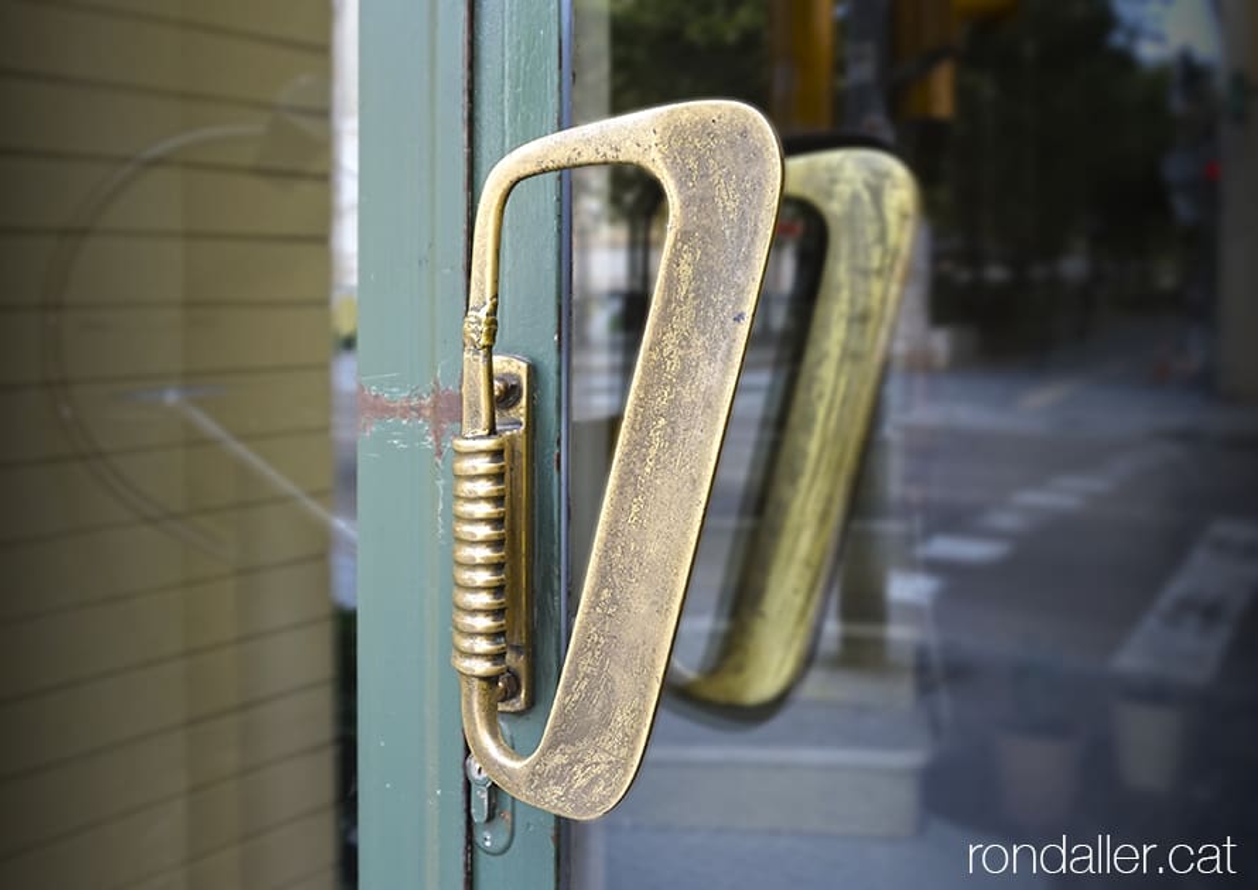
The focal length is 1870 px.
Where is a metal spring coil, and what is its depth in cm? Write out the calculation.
Location: (479, 557)
Edge pixels: (479, 438), (479, 675)
Span in the image = 675 − 438 = 237 px
True span ≈ 8.5 cm
Depth = focal length × true span / span in the image = 1870 × 8.5 / 237 = 67.1 cm
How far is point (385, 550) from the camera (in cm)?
71.4
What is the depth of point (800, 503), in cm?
100.1
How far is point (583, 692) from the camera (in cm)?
65.6
